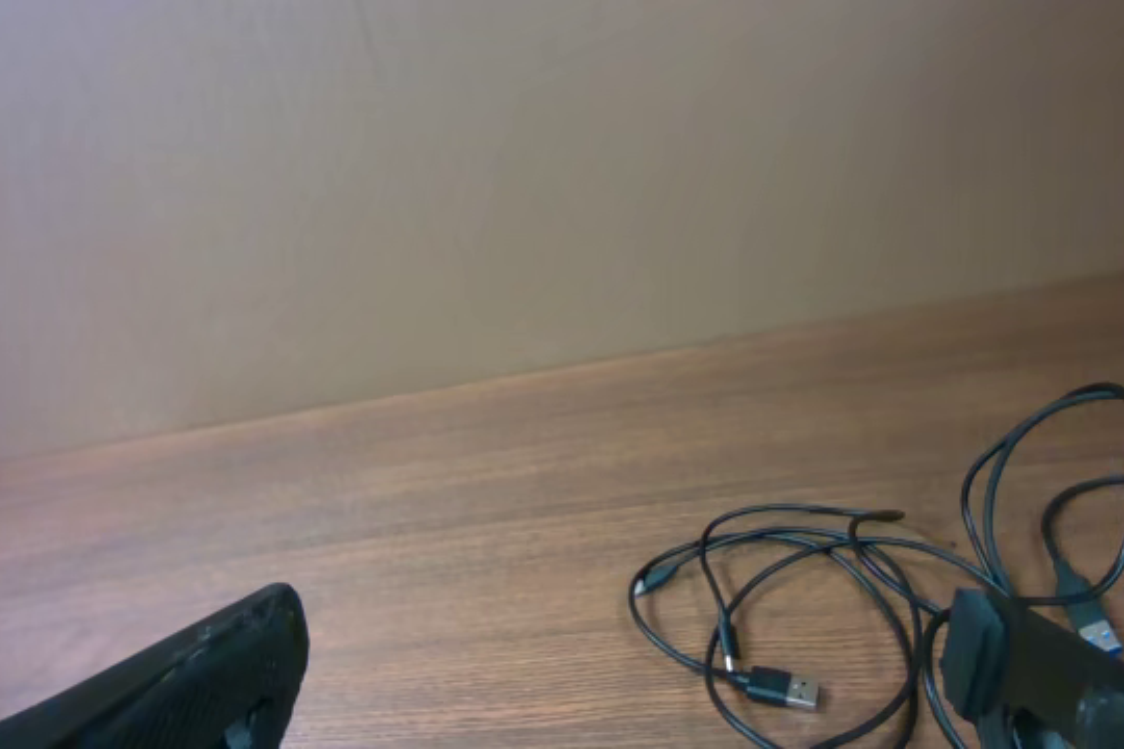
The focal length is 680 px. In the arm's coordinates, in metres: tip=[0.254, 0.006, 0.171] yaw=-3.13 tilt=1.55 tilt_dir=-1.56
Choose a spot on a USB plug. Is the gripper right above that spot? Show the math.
USB plug: pixel (785, 687)
Spot straight below the gripper: below the picture
Gap right in the picture ≈ 0.027 m
Gap up in the picture ≈ 0.128 m
Picture right, in the arm's axes = (cos(yaw), sin(yaw)) = (cos(-3.13), sin(-3.13)) = (-1.000, -0.012)
Picture up, in the arm's axes = (-sin(yaw), cos(yaw)) = (0.012, -1.000)
Move = gap right × picture right + gap up × picture up = 0.027 × (-1.000, -0.012) + 0.128 × (0.012, -1.000) = (-0.025, -0.128) m
New position = tip + move = (0.254, 0.006) + (-0.025, -0.128) = (0.229, -0.122) m
Length of the move = √((-0.025)² + (-0.128)²) = 0.130 m
Lined up (within 0.02 m)? 0.130 ≥ 0.02, so no
